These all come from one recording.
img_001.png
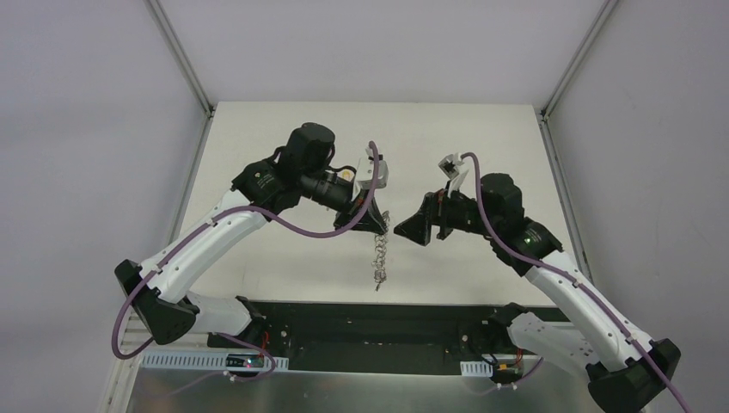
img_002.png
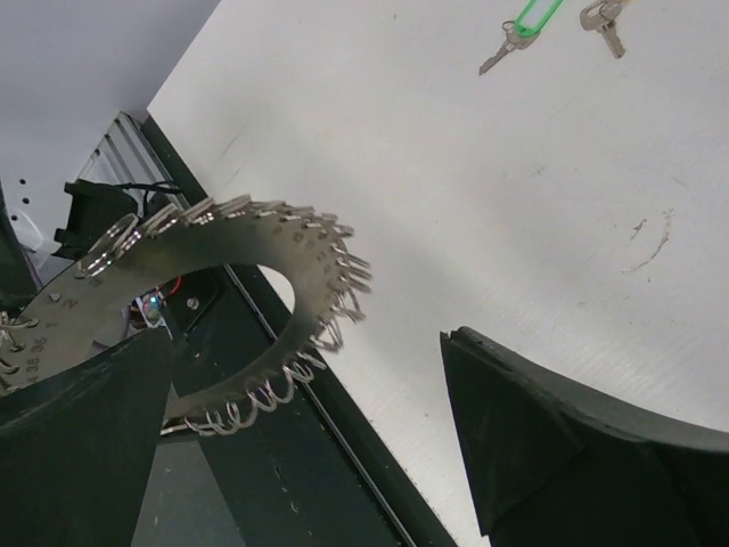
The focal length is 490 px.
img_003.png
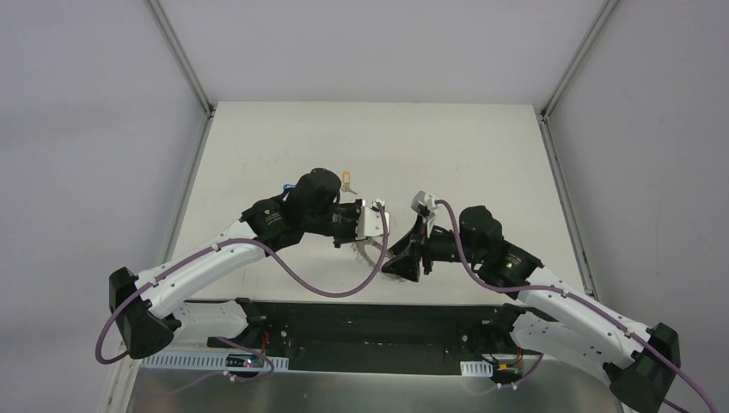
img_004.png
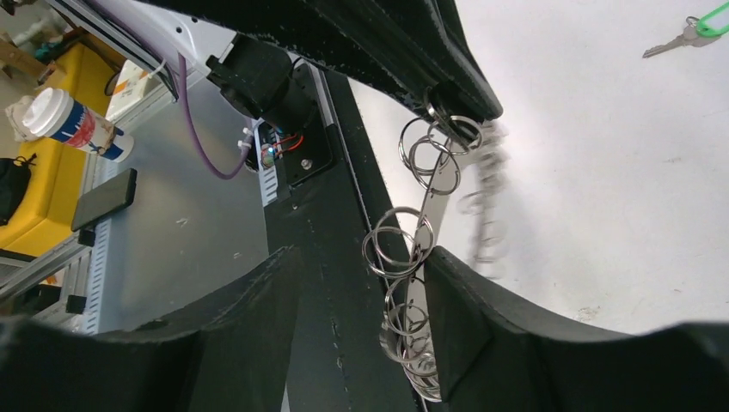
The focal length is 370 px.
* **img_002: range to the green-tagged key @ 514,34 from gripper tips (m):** 0.371
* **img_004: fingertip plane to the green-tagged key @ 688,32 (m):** 0.241
